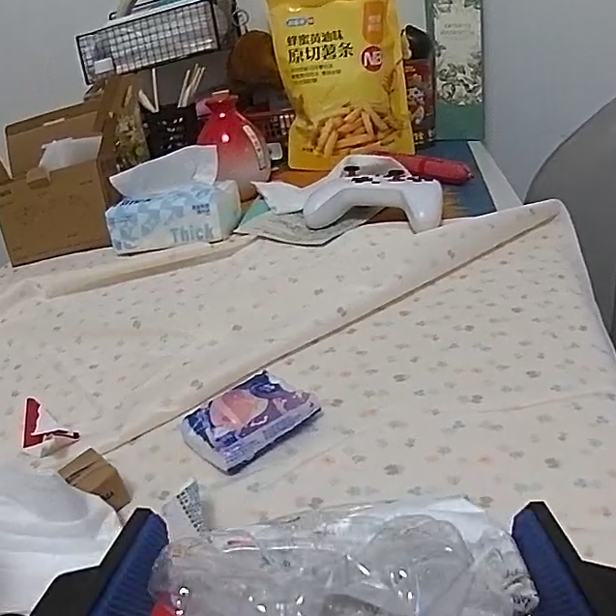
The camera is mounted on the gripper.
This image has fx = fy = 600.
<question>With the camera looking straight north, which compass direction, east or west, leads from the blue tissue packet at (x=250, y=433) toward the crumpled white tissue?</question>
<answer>west</answer>
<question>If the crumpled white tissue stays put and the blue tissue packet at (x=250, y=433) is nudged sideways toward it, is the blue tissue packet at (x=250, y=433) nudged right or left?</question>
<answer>left</answer>
